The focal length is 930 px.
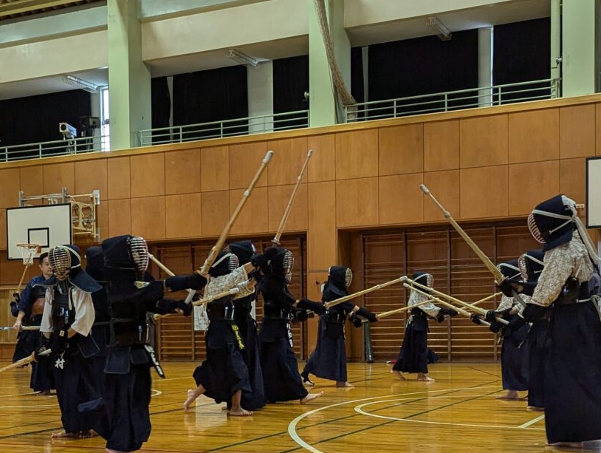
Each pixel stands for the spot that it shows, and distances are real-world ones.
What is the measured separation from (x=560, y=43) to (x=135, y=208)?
9573mm

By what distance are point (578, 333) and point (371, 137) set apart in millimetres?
13415

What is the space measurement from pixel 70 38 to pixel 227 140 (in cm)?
535

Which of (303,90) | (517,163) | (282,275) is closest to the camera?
(282,275)

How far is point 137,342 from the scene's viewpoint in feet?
20.3

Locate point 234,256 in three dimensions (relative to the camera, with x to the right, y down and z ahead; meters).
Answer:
(-0.64, 0.30, 8.95)

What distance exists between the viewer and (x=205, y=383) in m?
9.03

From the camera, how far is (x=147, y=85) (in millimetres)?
22379

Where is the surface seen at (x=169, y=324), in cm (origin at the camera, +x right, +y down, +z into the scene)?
(-311, 231, 2167)

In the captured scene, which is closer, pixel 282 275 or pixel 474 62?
pixel 282 275

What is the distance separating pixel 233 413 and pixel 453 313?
32.7 ft

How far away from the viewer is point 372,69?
21.6 meters

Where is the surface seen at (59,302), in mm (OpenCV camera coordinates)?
(-1739, 546, 6549)

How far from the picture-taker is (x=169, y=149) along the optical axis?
2104cm

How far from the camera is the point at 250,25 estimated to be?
2116 centimetres

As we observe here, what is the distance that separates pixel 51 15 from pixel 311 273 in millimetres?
9526

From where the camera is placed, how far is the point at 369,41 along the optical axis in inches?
842

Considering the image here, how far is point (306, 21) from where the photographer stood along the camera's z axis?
20.6 metres

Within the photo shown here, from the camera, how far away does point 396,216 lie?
62.5 ft

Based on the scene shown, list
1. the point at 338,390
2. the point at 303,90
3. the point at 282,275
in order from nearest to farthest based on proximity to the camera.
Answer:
1. the point at 282,275
2. the point at 338,390
3. the point at 303,90

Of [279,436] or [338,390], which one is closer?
[279,436]

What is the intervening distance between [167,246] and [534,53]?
891 centimetres
